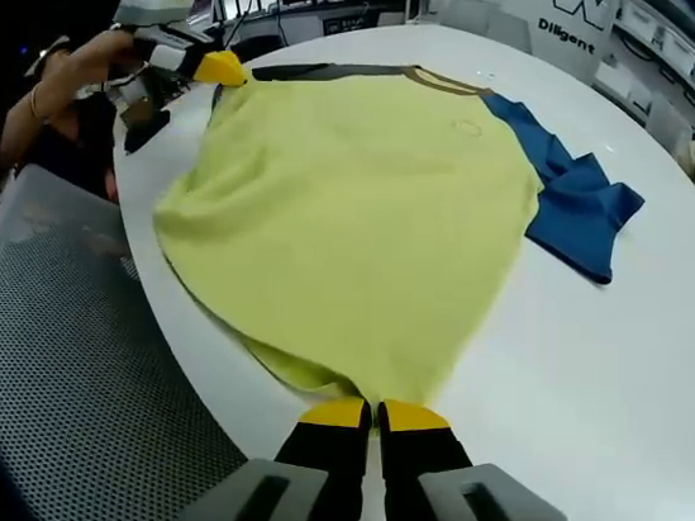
Work out how far the spot at pixel (x=355, y=388) is from the spot at pixel (x=332, y=162).
Options: 8.3 cm | 17.2 cm | 4.0 cm
17.2 cm
Is the spot at pixel (x=274, y=126) less than 14 cm away from where the picture was taken?
Options: Yes | No
No
What is the distance between the camera and the spot at pixel (x=333, y=375)?
Options: 12.9 cm | 9.1 cm
12.9 cm
Is it the spot at pixel (x=525, y=378) or the spot at pixel (x=347, y=209) that's farther from the camera?
Options: the spot at pixel (x=525, y=378) | the spot at pixel (x=347, y=209)
the spot at pixel (x=347, y=209)
At what distance from the camera does the spot at pixel (x=355, y=388) appear?
Options: 12.5 cm | 6.9 cm
12.5 cm
How far apart are the spot at pixel (x=333, y=375) and the spot at pixel (x=347, y=209) in real space, point to point?
Options: 2.8 cm | 5.5 cm | 11.1 cm
11.1 cm
